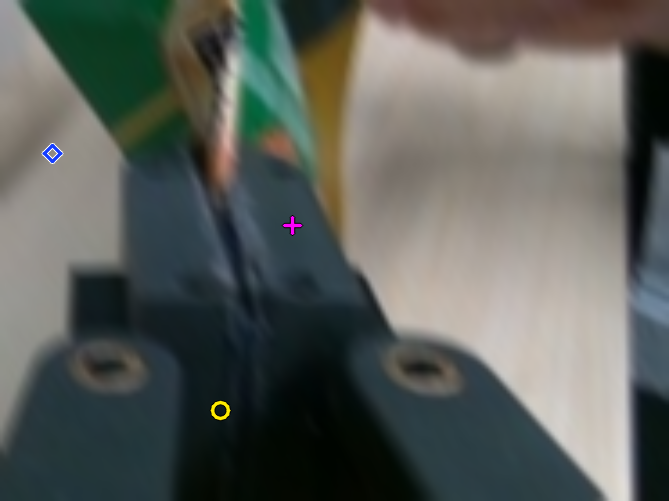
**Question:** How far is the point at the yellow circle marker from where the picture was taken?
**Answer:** About 8.2 centimeters

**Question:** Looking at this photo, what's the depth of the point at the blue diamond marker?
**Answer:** About 28.7 centimeters

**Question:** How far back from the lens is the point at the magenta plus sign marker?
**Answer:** About 9.4 centimeters

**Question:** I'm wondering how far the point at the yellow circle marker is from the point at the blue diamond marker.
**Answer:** About 22.5 centimeters

